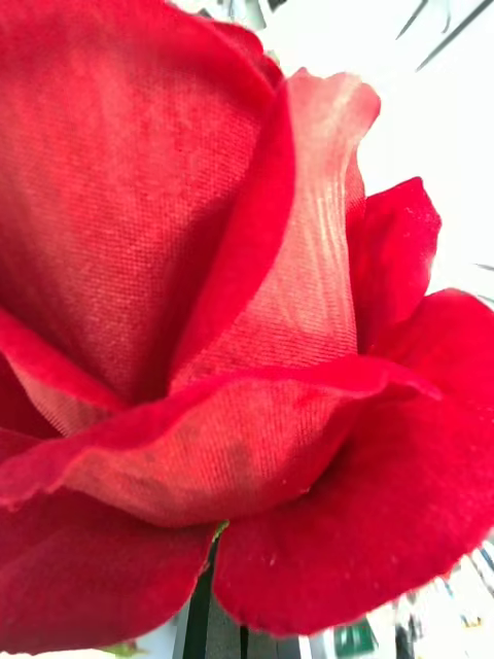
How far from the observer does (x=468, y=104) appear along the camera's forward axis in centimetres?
312.4

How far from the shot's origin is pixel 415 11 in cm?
323.4

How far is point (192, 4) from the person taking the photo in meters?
1.710

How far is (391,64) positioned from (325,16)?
158.8 centimetres

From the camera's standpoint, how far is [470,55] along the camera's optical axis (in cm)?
286.2

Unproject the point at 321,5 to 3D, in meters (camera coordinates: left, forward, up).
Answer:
(-0.930, 4.829, 3.928)

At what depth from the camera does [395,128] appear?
175.07 inches

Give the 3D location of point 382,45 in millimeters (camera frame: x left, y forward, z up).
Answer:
(-1362, 3950, 2815)

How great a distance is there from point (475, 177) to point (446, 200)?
0.629m

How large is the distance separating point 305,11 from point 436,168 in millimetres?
2688

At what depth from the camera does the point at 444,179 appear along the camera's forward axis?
13.000ft

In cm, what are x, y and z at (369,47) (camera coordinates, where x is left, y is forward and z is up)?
(-131.5, 419.2, 296.5)

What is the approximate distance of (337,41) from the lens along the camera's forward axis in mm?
4934

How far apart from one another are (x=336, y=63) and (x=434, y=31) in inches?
85.28

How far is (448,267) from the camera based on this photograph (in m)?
4.645

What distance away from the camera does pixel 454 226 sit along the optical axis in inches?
162.92
